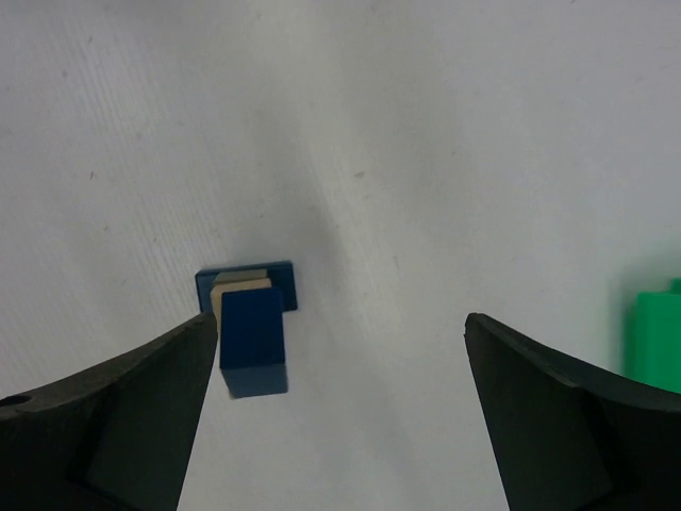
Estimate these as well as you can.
<question>State the lateral offset of the dark blue slab at 280,272 with respect to the gripper tips.</question>
<answer>I need to move sideways to line up with the dark blue slab at 280,272, and the move is 40 millimeters to the left.</answer>
<question>How much more must the gripper move forward for its fingers to be level with the dark blue slab at 280,272?</question>
<answer>Along the gripper's pointing direction, the dark blue slab at 280,272 lies ahead of the fingertips by 77 millimeters.</answer>
